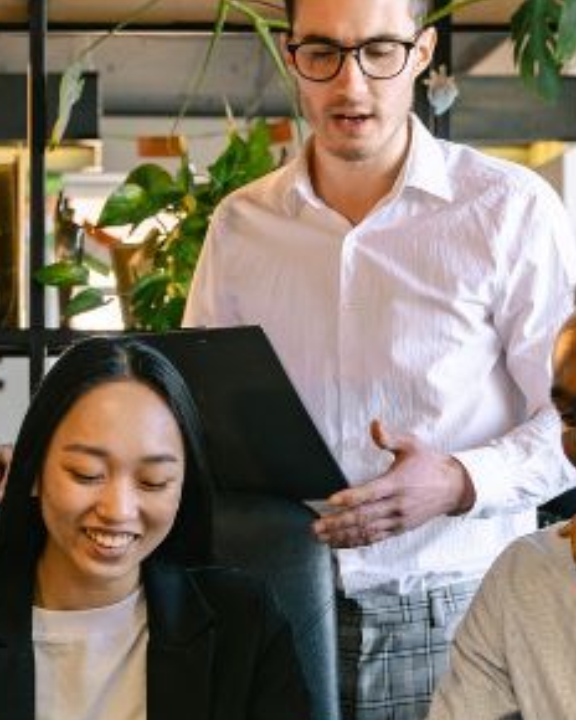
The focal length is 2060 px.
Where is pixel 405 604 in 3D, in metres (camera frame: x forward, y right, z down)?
(2.50, 0.14, 0.30)

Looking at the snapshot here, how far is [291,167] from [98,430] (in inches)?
27.5

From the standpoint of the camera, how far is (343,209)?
2.65 m

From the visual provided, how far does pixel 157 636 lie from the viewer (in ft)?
6.76

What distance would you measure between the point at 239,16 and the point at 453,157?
1.33 metres

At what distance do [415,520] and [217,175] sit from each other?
1195 mm

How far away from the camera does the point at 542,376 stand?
8.37 feet

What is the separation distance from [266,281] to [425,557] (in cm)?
41

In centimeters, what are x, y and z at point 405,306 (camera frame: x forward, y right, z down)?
(256, 15, -7)

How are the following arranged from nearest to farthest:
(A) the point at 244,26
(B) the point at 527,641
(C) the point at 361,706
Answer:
(B) the point at 527,641 → (C) the point at 361,706 → (A) the point at 244,26

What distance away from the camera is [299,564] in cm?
215

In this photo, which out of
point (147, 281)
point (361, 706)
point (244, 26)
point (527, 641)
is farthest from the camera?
point (244, 26)

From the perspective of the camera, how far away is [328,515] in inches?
87.7

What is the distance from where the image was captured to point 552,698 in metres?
1.95

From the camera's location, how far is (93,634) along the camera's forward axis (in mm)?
2076

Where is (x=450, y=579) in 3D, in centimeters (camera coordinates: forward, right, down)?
(254, 20, 27)

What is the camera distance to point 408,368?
100 inches

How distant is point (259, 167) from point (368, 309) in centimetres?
83

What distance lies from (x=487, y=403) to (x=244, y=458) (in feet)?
1.61

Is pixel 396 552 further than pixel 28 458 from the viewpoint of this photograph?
Yes

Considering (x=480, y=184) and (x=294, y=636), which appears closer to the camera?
(x=294, y=636)

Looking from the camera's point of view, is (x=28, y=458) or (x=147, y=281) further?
(x=147, y=281)

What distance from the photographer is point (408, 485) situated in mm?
2275
